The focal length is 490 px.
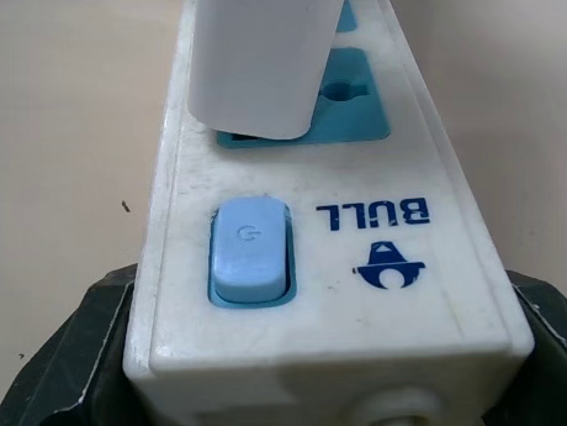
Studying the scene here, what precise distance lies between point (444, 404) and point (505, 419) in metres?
0.012

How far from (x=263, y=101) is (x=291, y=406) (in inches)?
1.85

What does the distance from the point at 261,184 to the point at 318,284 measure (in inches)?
0.80

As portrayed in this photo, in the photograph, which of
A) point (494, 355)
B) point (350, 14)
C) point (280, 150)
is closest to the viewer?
point (494, 355)

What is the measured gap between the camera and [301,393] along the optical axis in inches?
2.58

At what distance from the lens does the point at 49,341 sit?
67 millimetres

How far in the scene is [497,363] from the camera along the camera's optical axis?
6.4 cm

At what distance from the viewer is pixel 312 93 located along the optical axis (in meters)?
0.081

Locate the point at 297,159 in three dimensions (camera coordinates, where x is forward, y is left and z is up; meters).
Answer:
(0.083, -0.002, 0.009)

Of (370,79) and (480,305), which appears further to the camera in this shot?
(370,79)

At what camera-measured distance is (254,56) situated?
0.246ft

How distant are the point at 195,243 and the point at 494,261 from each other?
4.4 cm

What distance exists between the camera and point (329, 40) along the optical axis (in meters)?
0.076

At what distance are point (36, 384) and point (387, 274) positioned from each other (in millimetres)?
49

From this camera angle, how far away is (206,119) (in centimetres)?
8.3

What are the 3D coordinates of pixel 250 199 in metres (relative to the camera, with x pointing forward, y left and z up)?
(0.074, 0.005, 0.002)

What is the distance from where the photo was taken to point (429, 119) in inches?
3.55

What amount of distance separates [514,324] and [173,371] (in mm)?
45

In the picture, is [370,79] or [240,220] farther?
[370,79]

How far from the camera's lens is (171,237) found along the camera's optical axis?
0.241 ft

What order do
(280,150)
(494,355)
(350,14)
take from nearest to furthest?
(494,355) < (280,150) < (350,14)

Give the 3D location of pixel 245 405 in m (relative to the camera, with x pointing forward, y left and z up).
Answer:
(0.067, 0.005, -0.027)

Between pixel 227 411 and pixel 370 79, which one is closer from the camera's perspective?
pixel 227 411
